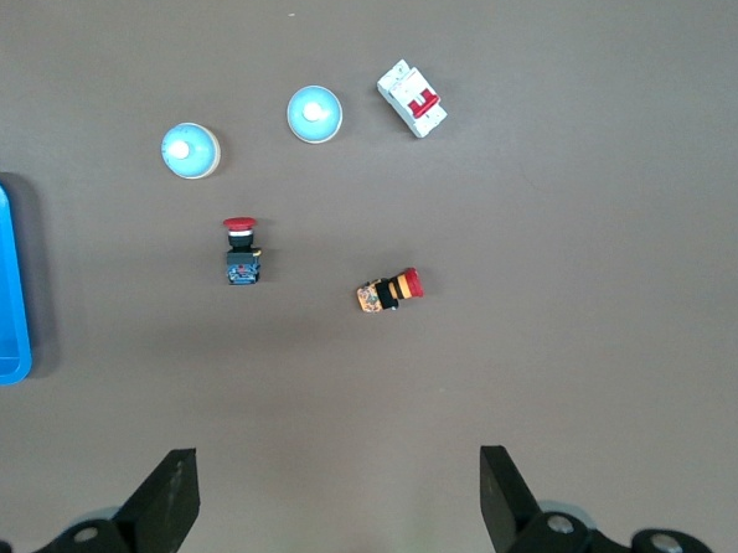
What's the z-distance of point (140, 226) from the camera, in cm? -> Point (140, 226) sits about 59.1 centimeters away.
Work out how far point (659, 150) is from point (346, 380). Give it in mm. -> Around 482 millimeters.
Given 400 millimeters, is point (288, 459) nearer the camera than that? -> No
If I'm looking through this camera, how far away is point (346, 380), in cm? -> The depth is 63.4 centimeters.
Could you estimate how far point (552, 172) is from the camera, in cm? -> About 58.2 centimeters.
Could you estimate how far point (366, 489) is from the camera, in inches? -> Roughly 26.3 inches from the viewpoint.
